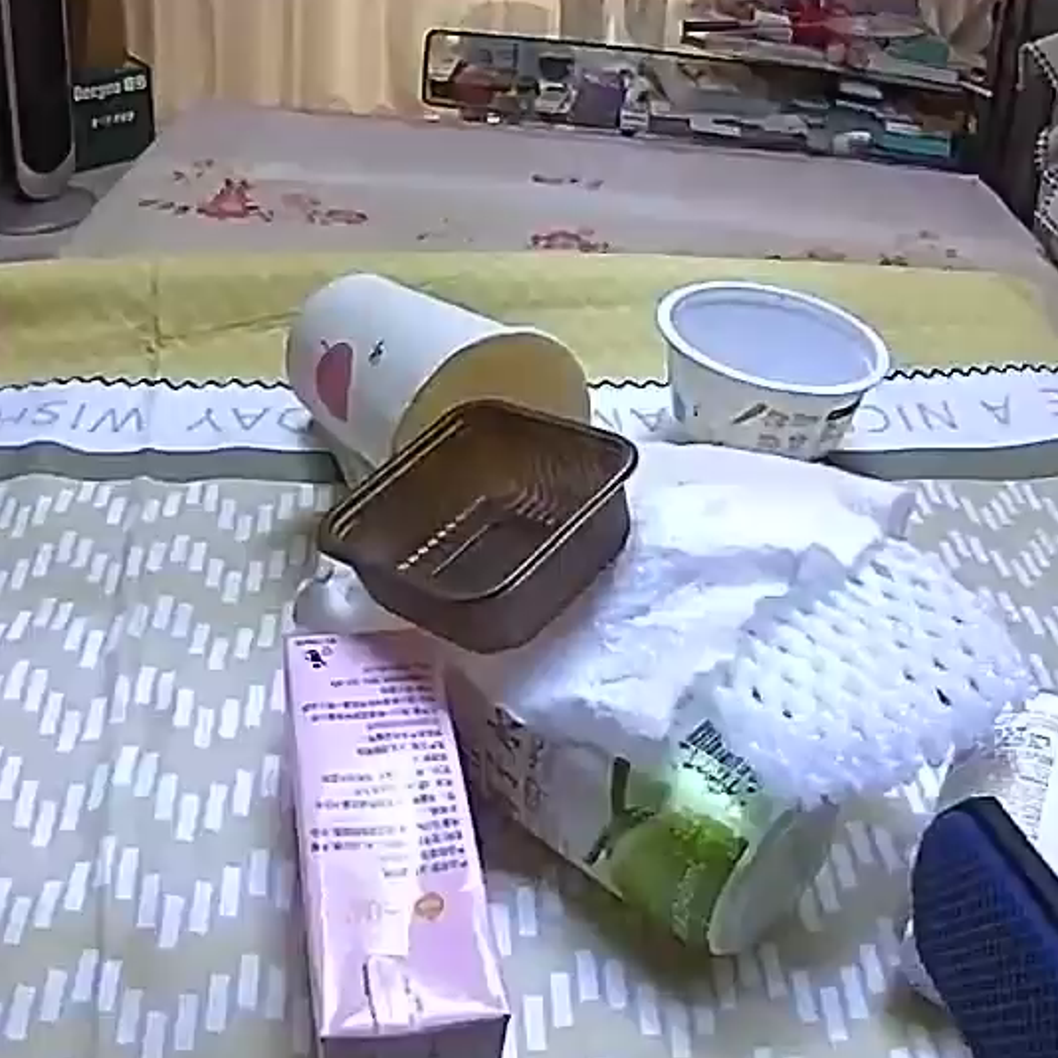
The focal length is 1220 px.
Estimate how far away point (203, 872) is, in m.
0.305
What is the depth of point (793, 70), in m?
2.500
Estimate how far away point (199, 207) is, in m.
2.109
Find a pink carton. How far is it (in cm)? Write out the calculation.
Location: (389, 882)
Edges: (301, 892), (482, 877)
Apparent size = sqrt((482 - 301)^2 + (892 - 877)^2) = 182 px
True size: about 3.9 cm
Depth = focal length * true size / apparent size = 1220 * 3.9 / 182 = 26.1 cm
